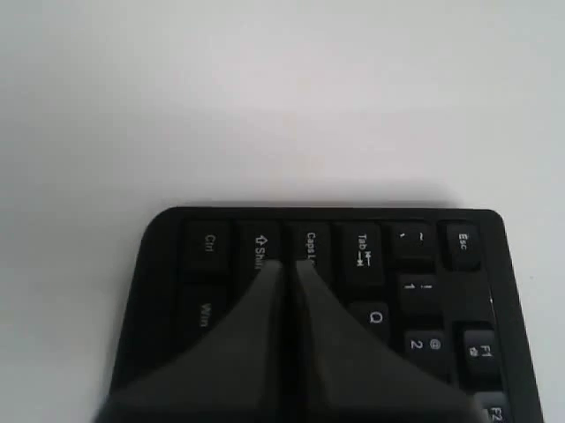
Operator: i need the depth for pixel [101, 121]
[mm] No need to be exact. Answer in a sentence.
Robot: Along the camera's viewing axis, pixel [101, 121] is 194 mm out.
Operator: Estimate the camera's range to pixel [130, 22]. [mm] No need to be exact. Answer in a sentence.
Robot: The estimated depth of pixel [130, 22] from the camera is 216 mm.
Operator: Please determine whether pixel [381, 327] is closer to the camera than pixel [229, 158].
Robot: yes
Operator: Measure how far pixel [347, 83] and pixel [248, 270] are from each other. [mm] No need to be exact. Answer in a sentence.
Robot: Pixel [347, 83] and pixel [248, 270] are 108 mm apart.
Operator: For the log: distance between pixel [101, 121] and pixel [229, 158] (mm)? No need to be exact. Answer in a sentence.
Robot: The vector from pixel [101, 121] to pixel [229, 158] has a length of 59 mm.
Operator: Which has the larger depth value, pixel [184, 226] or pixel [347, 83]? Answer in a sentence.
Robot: Checking pixel [184, 226] against pixel [347, 83], the farther from the camera turns out to be pixel [347, 83].
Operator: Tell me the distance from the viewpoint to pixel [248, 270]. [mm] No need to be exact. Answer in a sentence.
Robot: In this image, the depth of pixel [248, 270] is roughly 156 mm.
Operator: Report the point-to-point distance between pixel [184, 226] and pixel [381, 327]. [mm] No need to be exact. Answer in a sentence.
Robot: The 3D distance between pixel [184, 226] and pixel [381, 327] comes to 79 mm.
